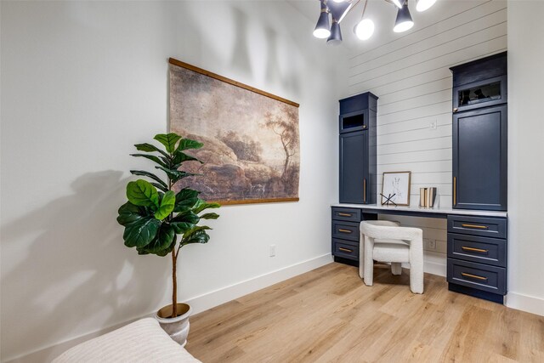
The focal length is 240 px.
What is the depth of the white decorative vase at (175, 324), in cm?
162.3
